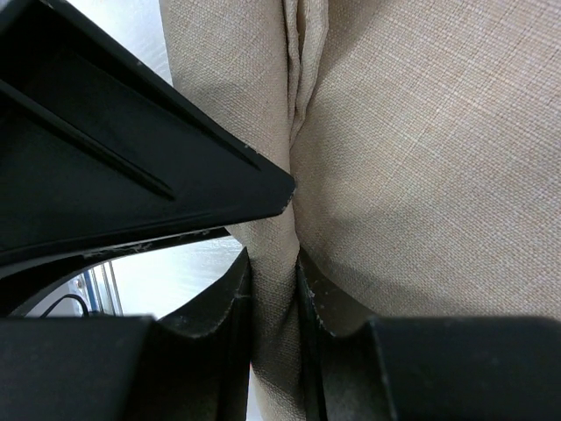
What's the depth of pixel (275, 197) in this frame? Reply in plain English. -> The distance from the camera to pixel (275, 197) is 104 mm.
Do you think pixel (175, 261) or pixel (442, 189) is closer to the camera? Reply in plain English. -> Between pixel (175, 261) and pixel (442, 189), the one closer to the camera is pixel (442, 189).
Distance between pixel (275, 197) and pixel (541, 143) please
Reply in plain English. -> A string stretched from pixel (275, 197) to pixel (541, 143) would measure 73 mm.
Depth of pixel (541, 143) from the viewer? Reply in plain English. -> The camera depth at pixel (541, 143) is 89 mm.
How far into the scene is pixel (156, 147), counting from the camera? Reply in plain English. -> Seen from the camera, pixel (156, 147) lies at a depth of 96 mm.
